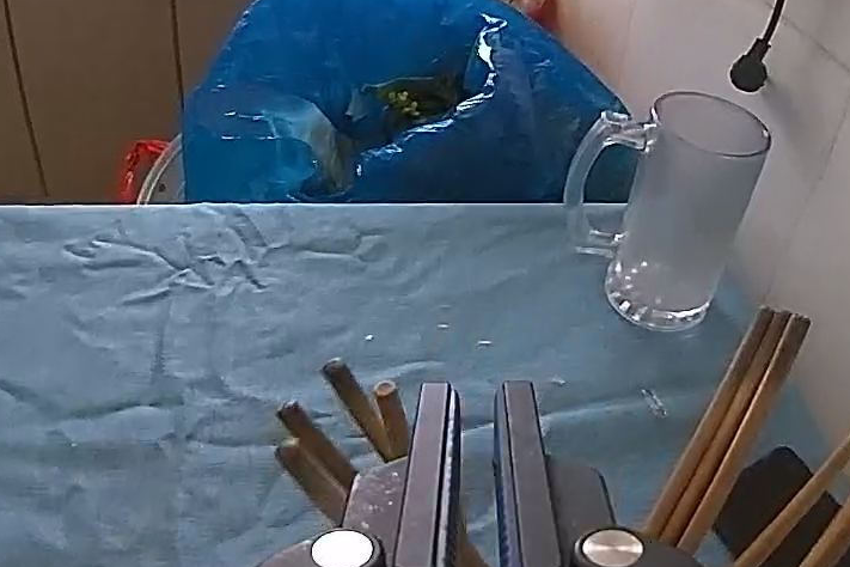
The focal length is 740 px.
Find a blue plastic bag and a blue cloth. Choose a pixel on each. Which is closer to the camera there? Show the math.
Blue plastic bag: at (348, 20), depth ≈ 75.8 cm
Blue cloth: at (29, 415), depth ≈ 37.2 cm
Compare the depths: 37.2 < 75.8
Closer: blue cloth
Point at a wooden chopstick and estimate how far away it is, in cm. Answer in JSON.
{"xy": [813, 491], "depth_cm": 21.0}
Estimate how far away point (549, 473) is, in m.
0.103
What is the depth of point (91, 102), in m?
1.415
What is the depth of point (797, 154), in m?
0.642
